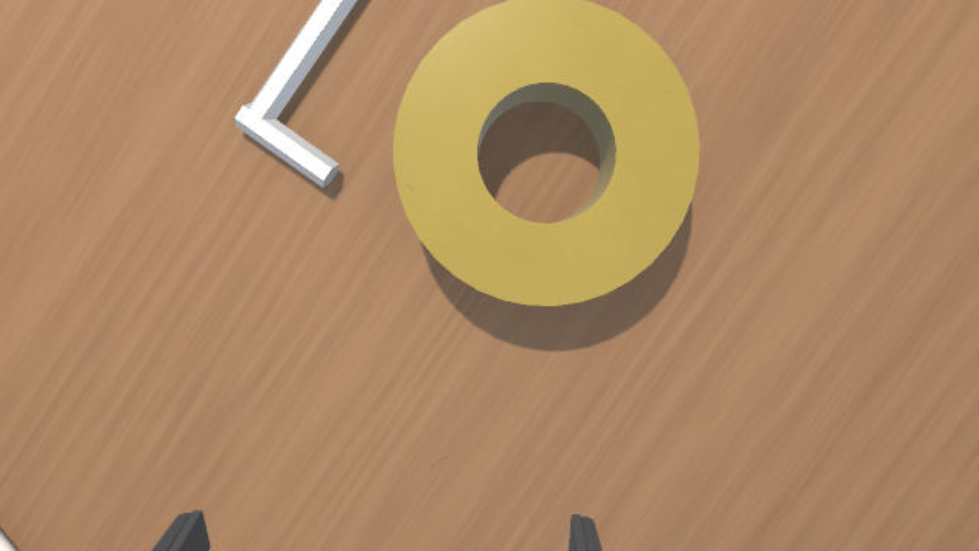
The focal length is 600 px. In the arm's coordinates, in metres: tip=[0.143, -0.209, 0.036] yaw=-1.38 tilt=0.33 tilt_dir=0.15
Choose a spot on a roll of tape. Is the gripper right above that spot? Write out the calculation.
Roll of tape: at (574, 77)
Where the gripper would land: (411, 458)
Error right in the picture ≈ 0.039 m
Error up in the picture ≈ 0.096 m
Picture right, in the arm's axes = (cos(yaw), sin(yaw)) = (cos(-1.38), sin(-1.38)) = (0.190, -0.982)
Picture up, in the arm's axes = (-sin(yaw), cos(yaw)) = (0.982, 0.190)
Move = error right × picture right + error up × picture up = 0.039 × (0.190, -0.982) + 0.096 × (0.982, 0.190) = (0.102, -0.020) m
Goal = tip + move = (0.143, -0.209) + (0.102, -0.020) = (0.245, -0.229) m
Length of the move = √(0.102² + (-0.020)²) = 0.104 m
Lined up (within 0.02 m)? 0.104 ≥ 0.02, so no
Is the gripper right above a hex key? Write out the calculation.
Hex key: at (283, 89)
Where the gripper would land: (411, 458)
Error right in the picture ≈ -0.031 m
Error up in the picture ≈ 0.097 m
Picture right, in the arm's axes = (cos(yaw), sin(yaw)) = (cos(-1.38), sin(-1.38)) = (0.190, -0.982)
Picture up, in the arm's axes = (-sin(yaw), cos(yaw)) = (0.982, 0.190)
Move = error right × picture right + error up × picture up = -0.031 × (0.190, -0.982) + 0.097 × (0.982, 0.190) = (0.089, 0.049) m
Goal = tip + move = (0.143, -0.209) + (0.089, 0.049) = (0.232, -0.160) m
Length of the move = √(0.089² + 0.049²) = 0.102 m
Lined up (within 0.02 m)? 0.102 ≥ 0.02, so no
